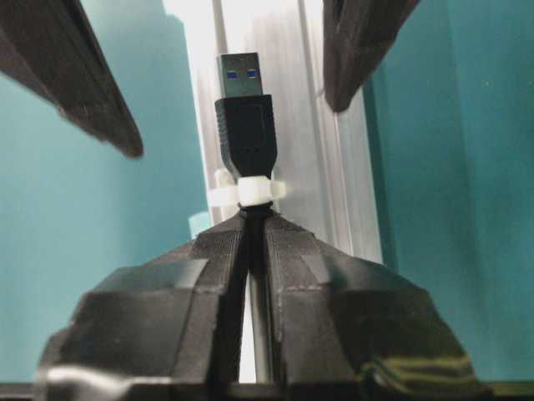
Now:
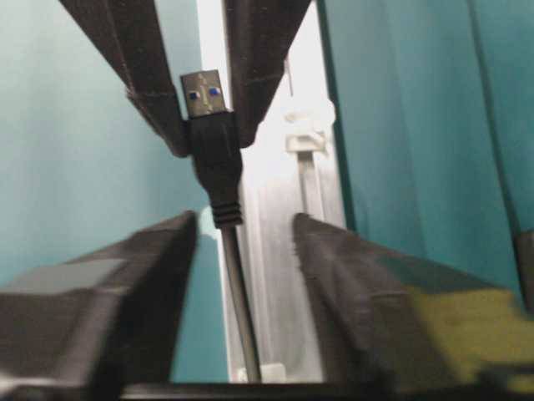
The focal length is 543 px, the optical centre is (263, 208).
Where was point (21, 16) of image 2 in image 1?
out of view
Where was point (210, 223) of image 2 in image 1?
[177, 8]
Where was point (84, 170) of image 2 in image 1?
out of view
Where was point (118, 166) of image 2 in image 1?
out of view
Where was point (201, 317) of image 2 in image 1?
[173, 126]
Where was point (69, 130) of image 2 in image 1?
out of view
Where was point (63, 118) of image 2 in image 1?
out of view
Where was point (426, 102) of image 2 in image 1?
out of view
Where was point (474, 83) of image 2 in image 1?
out of view
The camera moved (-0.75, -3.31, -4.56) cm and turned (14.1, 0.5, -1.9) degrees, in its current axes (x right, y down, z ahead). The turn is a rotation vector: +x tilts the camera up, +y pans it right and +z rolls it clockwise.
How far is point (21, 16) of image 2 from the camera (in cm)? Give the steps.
In image 1: out of view, so can't triangulate
Depth ≈ 29.6 cm
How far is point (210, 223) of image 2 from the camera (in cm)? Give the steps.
In image 1: (177, 8)
Lens distortion: small
Corrected for the turn = (177, 8) rotated by (-14.1, -0.5, 1.9) degrees = (181, 147)
Shift in y = 147 - 223 = -76 px
Pixels from centre = 147 - 208 = -61 px
Depth = (focal length * move down - pixels from centre * move ahead) / shift = (543 * (-3.31) - (-61) * (-4.56)) / (-76) = (-1797.33 - 278.16) / (-76) = -2075.49 / (-76) = 27.3 cm
